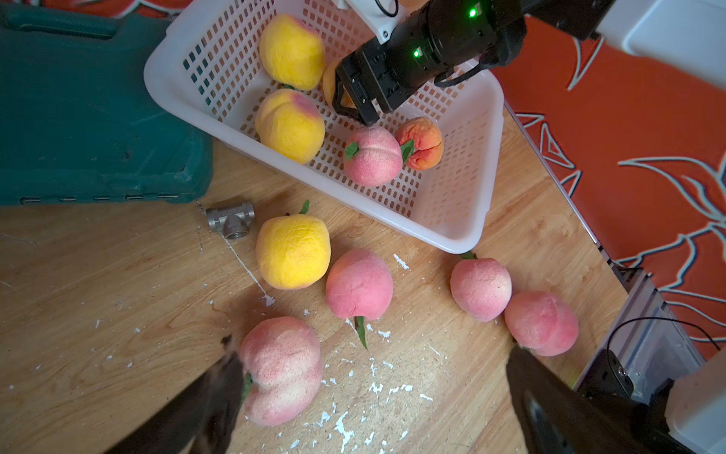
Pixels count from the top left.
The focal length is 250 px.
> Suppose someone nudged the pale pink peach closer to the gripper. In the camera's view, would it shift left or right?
Right.
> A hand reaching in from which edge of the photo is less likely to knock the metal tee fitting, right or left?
Right.
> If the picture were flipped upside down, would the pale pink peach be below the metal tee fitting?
No.
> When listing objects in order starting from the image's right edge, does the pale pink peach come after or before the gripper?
After.
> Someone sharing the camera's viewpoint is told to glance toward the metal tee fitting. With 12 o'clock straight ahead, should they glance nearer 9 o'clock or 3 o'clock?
9 o'clock.
